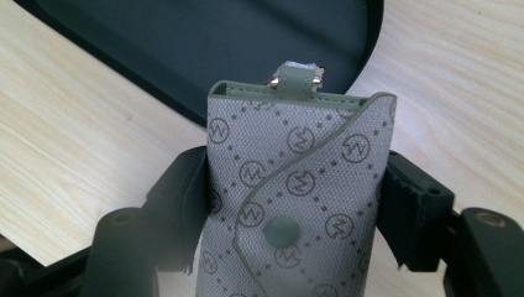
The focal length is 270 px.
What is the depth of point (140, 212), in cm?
6.7
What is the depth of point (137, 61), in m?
0.202
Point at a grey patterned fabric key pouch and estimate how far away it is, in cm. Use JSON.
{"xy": [299, 139], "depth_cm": 7.9}
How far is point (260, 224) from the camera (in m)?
0.082
